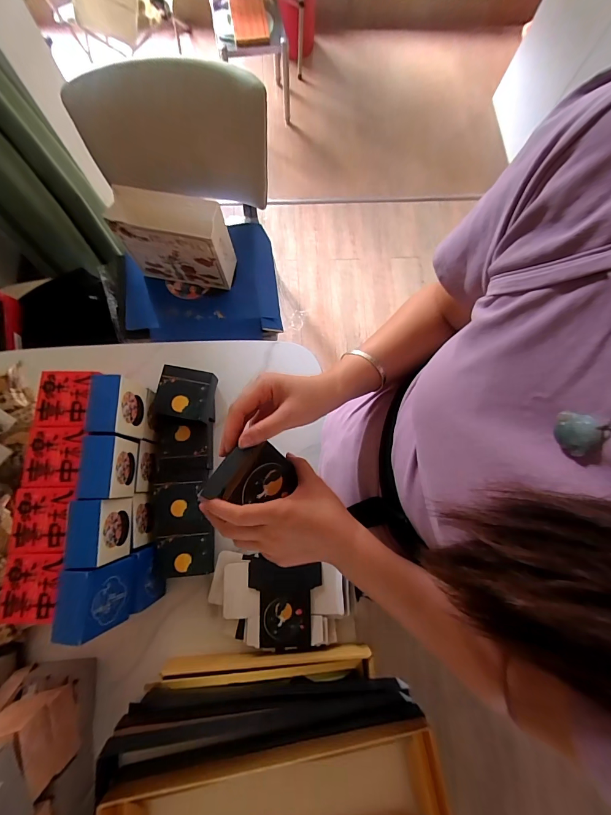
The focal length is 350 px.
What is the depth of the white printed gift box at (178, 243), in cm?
95.0
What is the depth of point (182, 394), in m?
0.598
